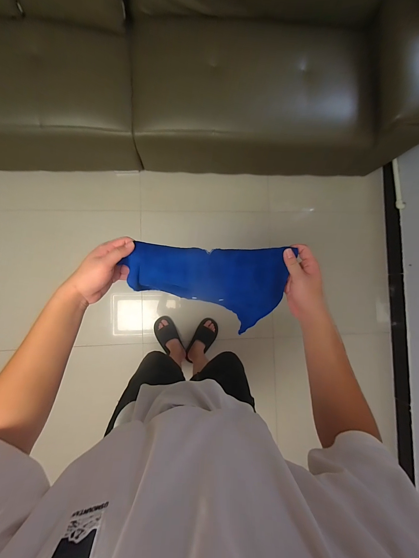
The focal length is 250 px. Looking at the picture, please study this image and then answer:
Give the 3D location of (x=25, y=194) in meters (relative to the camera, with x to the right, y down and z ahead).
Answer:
(-1.108, -0.507, 1.478)

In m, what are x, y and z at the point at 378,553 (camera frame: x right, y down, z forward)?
(0.147, 0.239, 0.214)

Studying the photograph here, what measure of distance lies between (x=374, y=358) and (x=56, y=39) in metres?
2.464

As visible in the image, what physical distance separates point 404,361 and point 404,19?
1.684 metres

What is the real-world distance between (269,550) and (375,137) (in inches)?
61.41

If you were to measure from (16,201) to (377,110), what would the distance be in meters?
2.006

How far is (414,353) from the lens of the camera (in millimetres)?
1447

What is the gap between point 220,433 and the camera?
37.1cm

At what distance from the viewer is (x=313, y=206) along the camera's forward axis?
2.037m

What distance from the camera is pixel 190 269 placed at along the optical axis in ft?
1.590

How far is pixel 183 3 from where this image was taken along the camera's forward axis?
108.6 cm

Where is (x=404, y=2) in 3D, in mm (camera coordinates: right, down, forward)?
(776, -1100, 977)

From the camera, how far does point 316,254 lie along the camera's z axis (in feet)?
6.939

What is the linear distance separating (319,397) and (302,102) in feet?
4.875

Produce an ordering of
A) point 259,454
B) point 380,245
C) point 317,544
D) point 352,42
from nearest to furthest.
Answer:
point 317,544
point 259,454
point 352,42
point 380,245

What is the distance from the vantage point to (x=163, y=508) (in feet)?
0.780

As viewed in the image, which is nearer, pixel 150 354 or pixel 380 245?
pixel 150 354

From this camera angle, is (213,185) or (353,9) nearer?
(353,9)

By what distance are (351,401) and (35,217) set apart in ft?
5.451

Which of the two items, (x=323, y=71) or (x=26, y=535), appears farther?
(x=323, y=71)

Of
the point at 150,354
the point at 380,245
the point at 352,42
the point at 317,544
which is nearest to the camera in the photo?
the point at 317,544

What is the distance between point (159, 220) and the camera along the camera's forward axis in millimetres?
1492

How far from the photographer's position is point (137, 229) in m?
1.472
